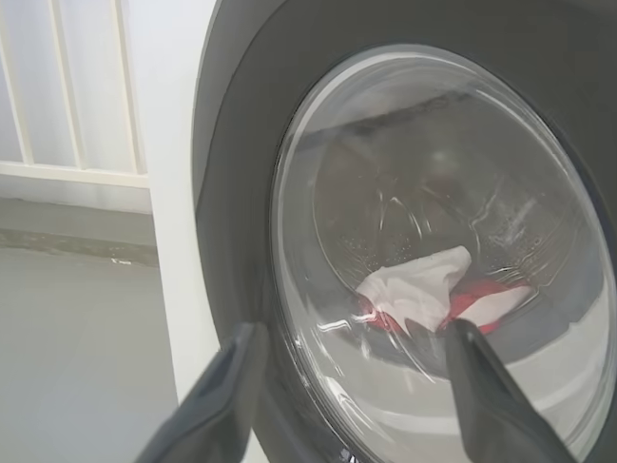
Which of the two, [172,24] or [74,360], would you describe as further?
[74,360]

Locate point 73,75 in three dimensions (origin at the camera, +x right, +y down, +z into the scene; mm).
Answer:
(-687, -455, 1492)

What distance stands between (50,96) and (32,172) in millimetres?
258

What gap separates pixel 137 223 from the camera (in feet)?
5.32

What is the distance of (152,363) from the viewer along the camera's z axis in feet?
3.36

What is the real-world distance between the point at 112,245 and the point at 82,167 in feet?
0.92

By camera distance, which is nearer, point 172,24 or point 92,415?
point 172,24

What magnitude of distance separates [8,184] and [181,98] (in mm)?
1624

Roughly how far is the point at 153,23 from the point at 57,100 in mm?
1275

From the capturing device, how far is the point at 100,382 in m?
0.96

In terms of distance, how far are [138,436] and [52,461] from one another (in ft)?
0.45

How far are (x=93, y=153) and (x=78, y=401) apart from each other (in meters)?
0.91

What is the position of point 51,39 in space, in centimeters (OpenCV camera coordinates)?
(-73.3, -54.8, 146.4)

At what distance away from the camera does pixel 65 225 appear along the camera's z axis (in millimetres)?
1603

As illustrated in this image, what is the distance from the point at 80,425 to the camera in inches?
33.36

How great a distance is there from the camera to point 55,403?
0.91m

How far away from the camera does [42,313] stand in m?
1.25

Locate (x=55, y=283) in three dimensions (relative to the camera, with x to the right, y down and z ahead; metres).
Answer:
(-0.735, 0.158, 1.413)

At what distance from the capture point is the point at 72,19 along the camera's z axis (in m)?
1.43

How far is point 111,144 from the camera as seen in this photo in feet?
5.07
